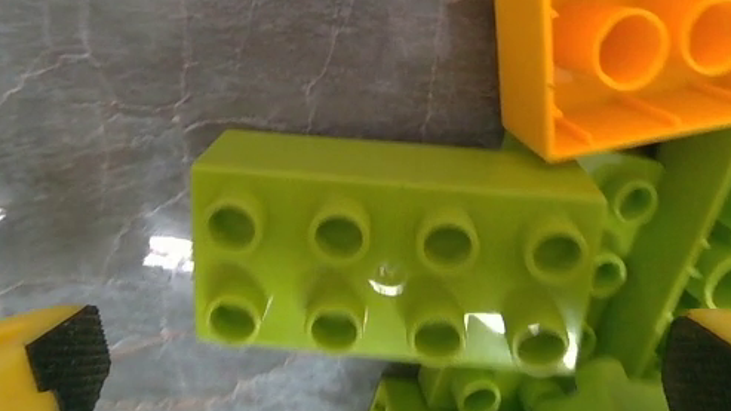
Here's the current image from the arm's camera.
If a vertical line is drawn on the image halfway between the long green brick @ <401, 260> and the upturned orange brick @ <660, 43>, is the long green brick @ <401, 260> to its left or right? left
Would a small pan to the right move the upturned orange brick @ <660, 43> closer to the edge of the picture? no
Scanning upward from the bottom edge of the image, which of the upturned orange brick @ <660, 43> or the long green brick @ <401, 260> do you hit first? the long green brick
